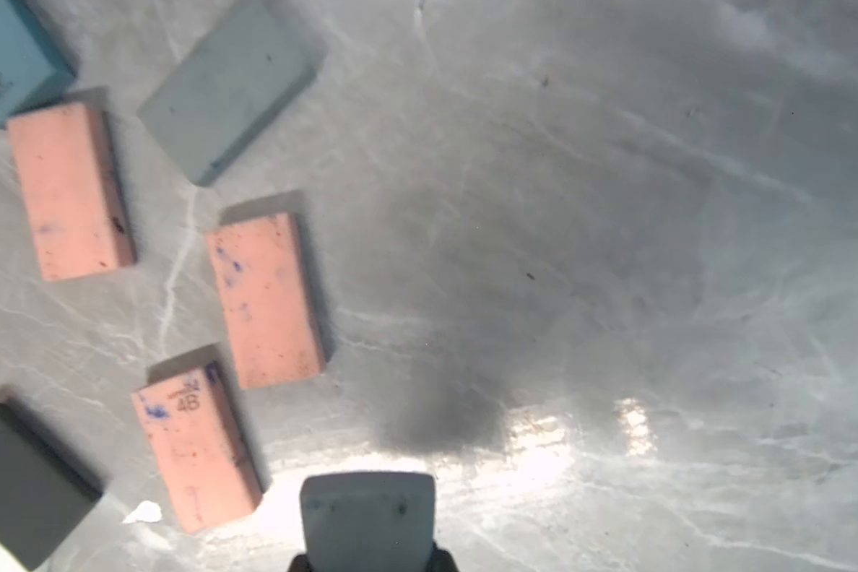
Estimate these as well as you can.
1. Give me the width of the pink eraser at (61, 145), please.
~2.6 cm
2. In the real world, how wide is the grey-green eraser at (248, 67)?
~2.6 cm
3. Sanity check: how long is the grey-green eraser at (248, 67) really?
~4.6 cm
4. the depth at the pink eraser at (61, 145)?
~13.6 cm
